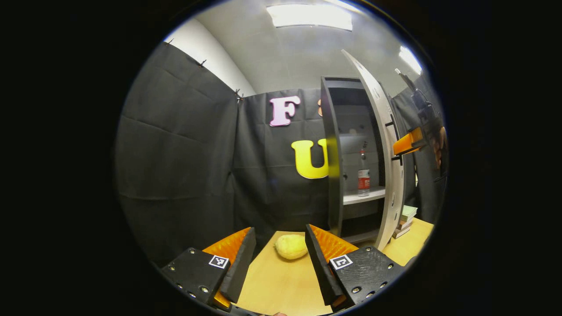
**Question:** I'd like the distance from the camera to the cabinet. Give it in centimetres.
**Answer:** 48.4

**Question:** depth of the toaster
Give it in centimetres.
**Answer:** Toaster not found

